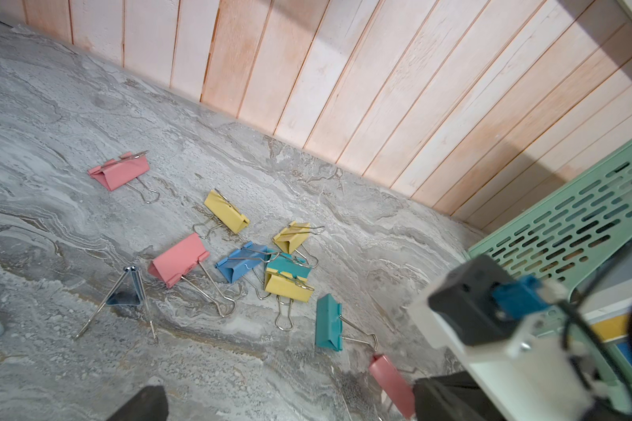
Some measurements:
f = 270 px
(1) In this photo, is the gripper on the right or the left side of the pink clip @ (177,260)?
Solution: right
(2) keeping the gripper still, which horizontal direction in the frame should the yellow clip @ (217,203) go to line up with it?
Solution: right
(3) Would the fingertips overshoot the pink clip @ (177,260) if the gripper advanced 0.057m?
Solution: No.
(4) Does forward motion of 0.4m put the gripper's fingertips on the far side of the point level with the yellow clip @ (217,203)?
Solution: Yes.
